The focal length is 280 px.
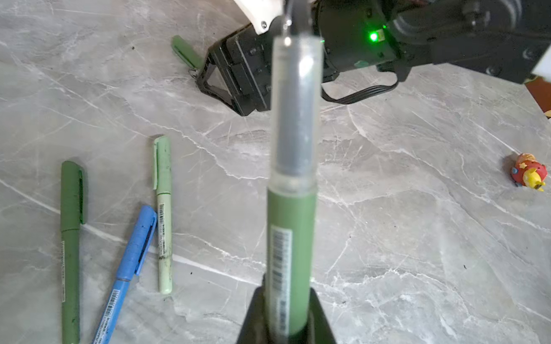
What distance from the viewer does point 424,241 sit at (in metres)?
0.354

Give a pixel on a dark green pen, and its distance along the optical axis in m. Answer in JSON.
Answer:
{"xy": [291, 245], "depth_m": 0.065}

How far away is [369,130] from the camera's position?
1.281 ft

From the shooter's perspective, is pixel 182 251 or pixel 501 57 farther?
pixel 182 251

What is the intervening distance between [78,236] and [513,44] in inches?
12.82

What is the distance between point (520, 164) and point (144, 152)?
529 mm

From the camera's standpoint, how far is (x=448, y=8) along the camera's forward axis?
0.139m

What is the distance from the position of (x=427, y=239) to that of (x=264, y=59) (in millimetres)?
288

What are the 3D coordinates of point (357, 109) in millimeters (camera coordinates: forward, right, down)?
(397, 118, -85)

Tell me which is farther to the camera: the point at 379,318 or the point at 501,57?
the point at 379,318

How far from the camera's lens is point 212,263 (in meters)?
0.273

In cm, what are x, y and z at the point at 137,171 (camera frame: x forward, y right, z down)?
(28.0, -13.4, -0.2)

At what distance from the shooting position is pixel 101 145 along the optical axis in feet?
0.914

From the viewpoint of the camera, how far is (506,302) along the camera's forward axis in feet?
1.181

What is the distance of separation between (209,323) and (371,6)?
10.46 inches

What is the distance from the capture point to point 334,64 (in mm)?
210

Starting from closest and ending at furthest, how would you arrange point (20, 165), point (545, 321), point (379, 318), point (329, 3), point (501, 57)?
point (501, 57)
point (329, 3)
point (20, 165)
point (379, 318)
point (545, 321)

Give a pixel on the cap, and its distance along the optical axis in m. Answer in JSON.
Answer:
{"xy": [185, 51], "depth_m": 0.335}

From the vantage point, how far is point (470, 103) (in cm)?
48.6
